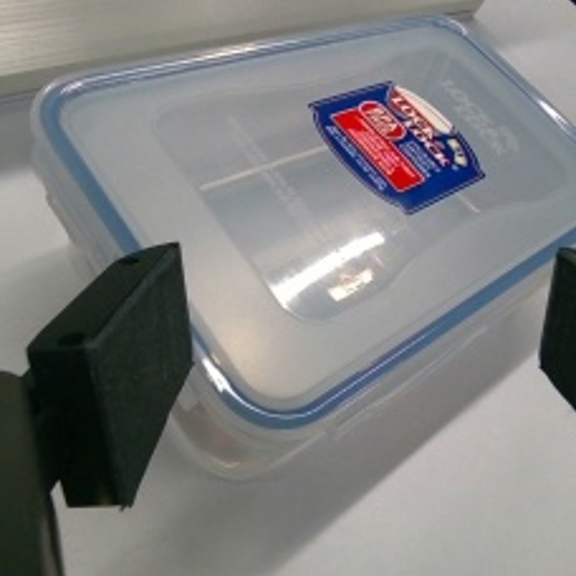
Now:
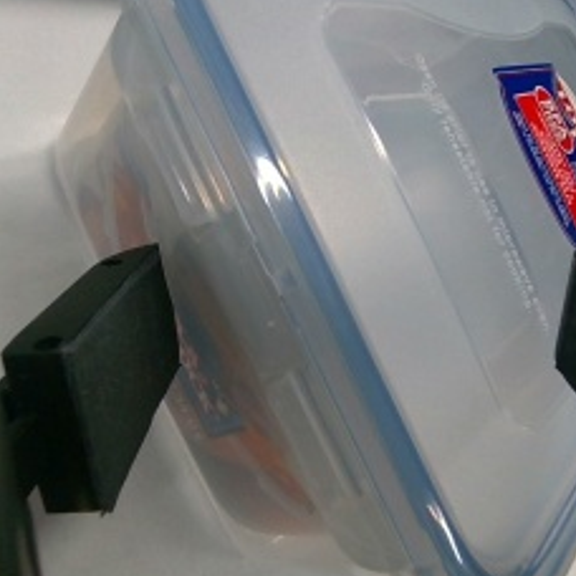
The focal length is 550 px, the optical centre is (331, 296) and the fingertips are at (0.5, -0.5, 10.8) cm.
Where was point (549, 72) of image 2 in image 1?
[385, 87]
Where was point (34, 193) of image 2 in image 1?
[61, 268]
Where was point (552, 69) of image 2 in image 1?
[389, 84]
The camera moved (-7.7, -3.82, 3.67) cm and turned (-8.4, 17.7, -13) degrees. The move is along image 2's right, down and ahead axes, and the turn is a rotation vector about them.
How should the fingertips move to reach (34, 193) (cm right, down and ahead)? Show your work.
Same point in image 1: (61, 268)
Lens distortion: small
With the camera's turn undone = (61, 268) rotated by (8.4, -17.7, 13) degrees = (-181, 68)
Parallax in x = -181 − 34 = -215 px
Pixels from centre = -181 − 331 = -512 px
Depth = (focal length × move right − pixels from centre × move ahead) / parallax = (550 × (-7.7) − (-512) × 3.67) / (-215) = (-4235 − (-1879.04)) / (-215) = -2355.96 / (-215) = 11.0 cm
Right of the camera = (x − centre x) × depth / focal length = (34 − 331) × 11.0 / 550 = -5.9 cm
Down from the camera = (y − centre y) × depth / focal length = (193 − 296) × 11.0 / 550 = -2.1 cm
Offset = (right, down, depth) − fingertips = (-5.9, -2.1, 11.0) − (0.5, -0.5, 10.8) = (-6.4, -1.6, 0.2) cm
Would the fingertips close on that exact spot? no
